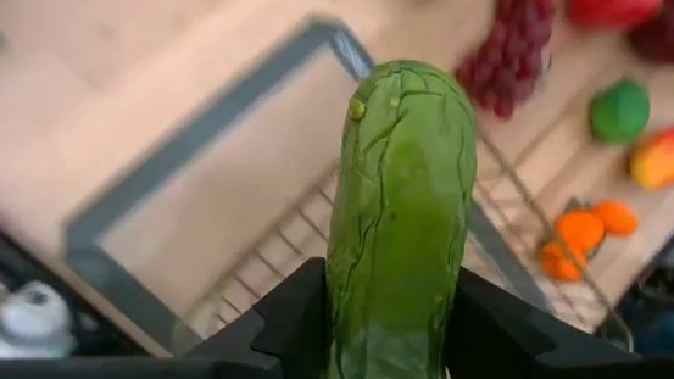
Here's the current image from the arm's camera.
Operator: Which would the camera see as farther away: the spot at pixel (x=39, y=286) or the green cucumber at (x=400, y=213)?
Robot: the spot at pixel (x=39, y=286)
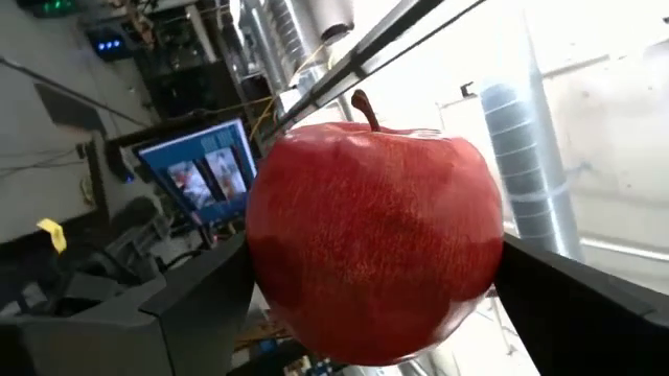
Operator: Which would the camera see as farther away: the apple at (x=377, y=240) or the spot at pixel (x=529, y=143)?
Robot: the spot at pixel (x=529, y=143)
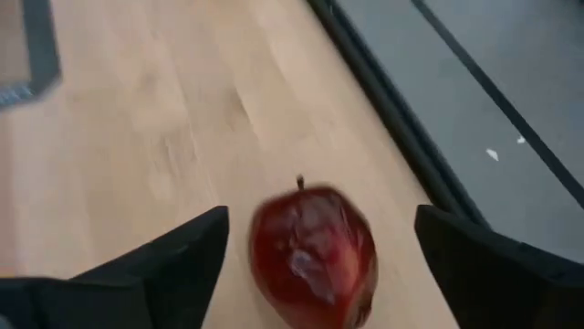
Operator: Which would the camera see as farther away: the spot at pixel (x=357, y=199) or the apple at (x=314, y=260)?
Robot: the spot at pixel (x=357, y=199)
